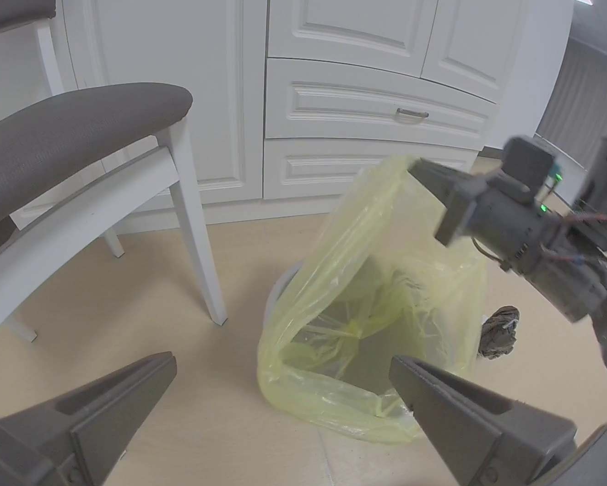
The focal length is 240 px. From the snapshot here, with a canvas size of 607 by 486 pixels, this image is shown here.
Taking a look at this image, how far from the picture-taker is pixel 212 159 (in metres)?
0.530

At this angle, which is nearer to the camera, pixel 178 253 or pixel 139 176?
pixel 139 176

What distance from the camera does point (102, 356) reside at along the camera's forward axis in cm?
36.3

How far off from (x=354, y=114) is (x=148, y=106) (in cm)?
51.6

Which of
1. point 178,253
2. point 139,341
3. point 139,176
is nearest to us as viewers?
point 139,176

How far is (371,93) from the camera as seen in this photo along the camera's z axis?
1.682ft

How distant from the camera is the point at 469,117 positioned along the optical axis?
24.70 inches

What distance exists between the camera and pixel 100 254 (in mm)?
538

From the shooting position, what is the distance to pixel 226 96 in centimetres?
43.6

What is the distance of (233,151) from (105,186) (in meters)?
0.418

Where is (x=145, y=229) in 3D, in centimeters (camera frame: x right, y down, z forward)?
(-46.7, -4.1, 61.5)

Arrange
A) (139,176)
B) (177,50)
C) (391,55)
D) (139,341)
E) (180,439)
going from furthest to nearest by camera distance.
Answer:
(391,55) → (139,341) → (177,50) → (180,439) → (139,176)

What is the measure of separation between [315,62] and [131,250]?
67.2 cm

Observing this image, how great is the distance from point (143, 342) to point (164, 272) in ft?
0.618

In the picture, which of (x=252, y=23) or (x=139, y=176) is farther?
(x=252, y=23)

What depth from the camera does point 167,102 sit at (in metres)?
0.159

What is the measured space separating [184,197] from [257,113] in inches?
13.37

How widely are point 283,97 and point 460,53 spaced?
52.0cm

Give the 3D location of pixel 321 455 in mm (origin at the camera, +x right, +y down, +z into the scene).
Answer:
(38, 362, 321)

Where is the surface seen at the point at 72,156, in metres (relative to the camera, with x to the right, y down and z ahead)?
(-0.141, -0.054, 0.101)

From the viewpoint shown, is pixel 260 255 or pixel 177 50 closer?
pixel 177 50

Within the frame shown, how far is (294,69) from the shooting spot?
0.431 metres

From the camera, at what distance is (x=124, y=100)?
0.145 metres
